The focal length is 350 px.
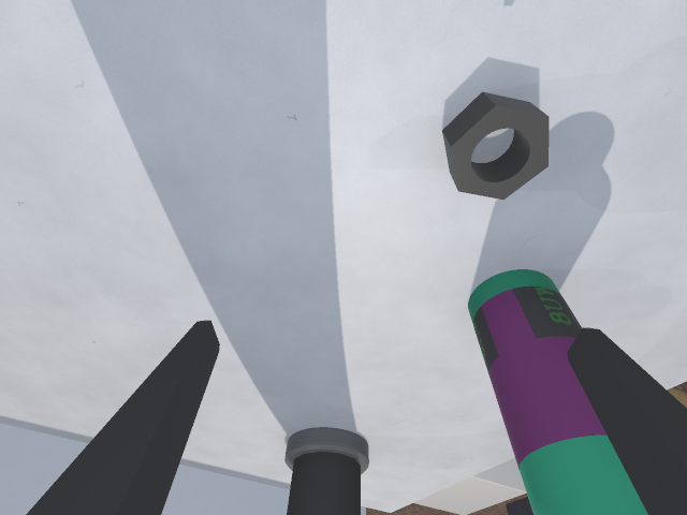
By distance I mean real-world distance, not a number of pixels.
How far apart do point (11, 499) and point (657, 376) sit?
0.677 metres

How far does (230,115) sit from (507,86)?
12.4 centimetres

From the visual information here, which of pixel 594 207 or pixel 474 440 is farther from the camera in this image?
pixel 474 440

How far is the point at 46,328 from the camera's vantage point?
0.890 ft

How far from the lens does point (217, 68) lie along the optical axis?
151 millimetres

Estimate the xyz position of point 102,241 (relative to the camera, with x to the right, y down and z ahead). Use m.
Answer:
(-0.148, -0.010, 0.214)

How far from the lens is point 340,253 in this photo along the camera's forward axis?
213mm

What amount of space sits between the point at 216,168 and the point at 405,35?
0.108 metres

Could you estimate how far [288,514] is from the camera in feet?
1.056

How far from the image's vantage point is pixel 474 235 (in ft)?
0.658

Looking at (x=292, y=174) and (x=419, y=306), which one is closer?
(x=292, y=174)

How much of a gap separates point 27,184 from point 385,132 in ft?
0.640

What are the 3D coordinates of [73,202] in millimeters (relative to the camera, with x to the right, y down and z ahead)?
(-152, -31, 197)

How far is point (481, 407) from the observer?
0.321 m

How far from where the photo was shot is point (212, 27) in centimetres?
14.1

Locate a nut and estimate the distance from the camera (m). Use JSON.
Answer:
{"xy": [516, 157], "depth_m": 0.159}

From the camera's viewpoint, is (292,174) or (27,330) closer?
(292,174)

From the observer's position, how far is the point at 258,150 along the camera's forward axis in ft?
0.569

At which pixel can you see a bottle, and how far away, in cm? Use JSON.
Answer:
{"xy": [546, 398], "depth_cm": 15.6}
